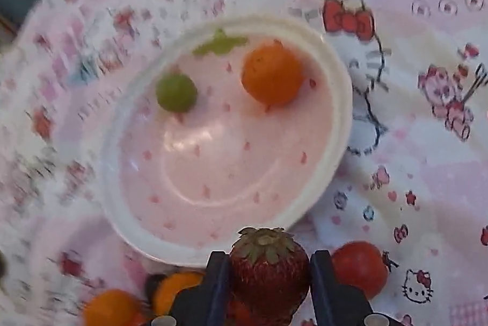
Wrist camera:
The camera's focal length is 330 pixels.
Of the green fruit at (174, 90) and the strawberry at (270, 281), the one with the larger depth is the green fruit.
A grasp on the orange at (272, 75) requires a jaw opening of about 4 centimeters.
